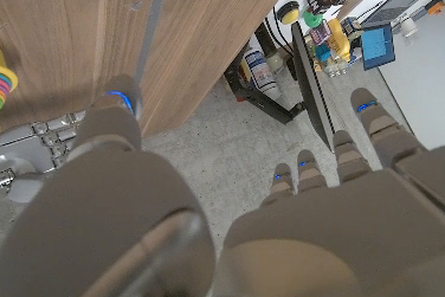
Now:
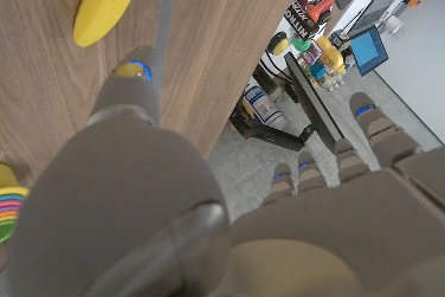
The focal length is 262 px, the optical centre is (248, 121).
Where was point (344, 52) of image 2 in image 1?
[354, 42]
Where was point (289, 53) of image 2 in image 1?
[296, 24]
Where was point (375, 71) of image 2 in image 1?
[379, 69]
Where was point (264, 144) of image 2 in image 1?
[255, 111]
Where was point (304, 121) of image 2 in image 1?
[298, 99]
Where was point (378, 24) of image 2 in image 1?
[393, 23]
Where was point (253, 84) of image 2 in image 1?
[256, 49]
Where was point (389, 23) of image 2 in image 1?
[405, 25]
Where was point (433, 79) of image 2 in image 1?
[433, 92]
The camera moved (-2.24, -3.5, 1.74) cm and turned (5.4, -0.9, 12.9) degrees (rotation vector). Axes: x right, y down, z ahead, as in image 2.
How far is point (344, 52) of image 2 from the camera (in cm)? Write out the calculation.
Same point in image 1: (354, 42)
Lens distortion: small, but non-square pixels can throw off triangulation
Depth by eye ~ 174.8 cm
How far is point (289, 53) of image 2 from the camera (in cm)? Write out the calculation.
Same point in image 1: (296, 24)
Lens distortion: small, but non-square pixels can throw off triangulation
Depth by eye ~ 78.4 cm
